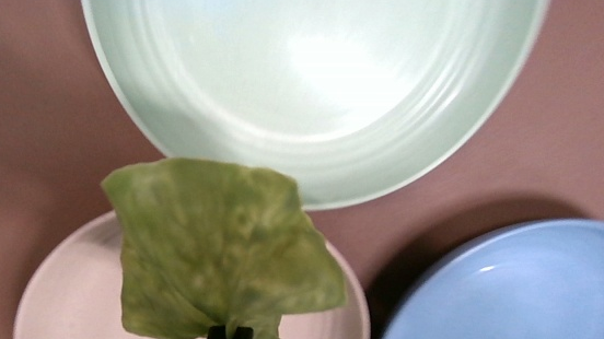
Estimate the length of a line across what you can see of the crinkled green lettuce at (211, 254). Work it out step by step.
Actual size ≈ 8.4 cm
Edge pixels: (121, 226), (345, 296)
Apparent size = √((345 - 121)² + (296 - 226)²) = 235 px
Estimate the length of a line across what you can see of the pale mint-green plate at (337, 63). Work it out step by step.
Actual size ≈ 18.7 cm
Edge pixels: (105, 73), (517, 73)
Apparent size = 517 - 105 = 412 px
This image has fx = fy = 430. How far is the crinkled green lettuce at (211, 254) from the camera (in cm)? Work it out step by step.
Distance = focal length · actual size / apparent size = 430 · 8.4 / 235 = 15.4 cm
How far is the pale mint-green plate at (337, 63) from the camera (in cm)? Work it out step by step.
Distance = focal length · actual size / apparent size = 430 · 18.7 / 412 = 19.5 cm
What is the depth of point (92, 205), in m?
0.223
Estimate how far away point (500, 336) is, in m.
0.283
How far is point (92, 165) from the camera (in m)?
0.215
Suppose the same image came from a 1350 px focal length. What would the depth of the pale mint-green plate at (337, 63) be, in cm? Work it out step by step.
Distance = focal length · actual size / apparent size = 1350 · 18.7 / 412 = 61.3 cm
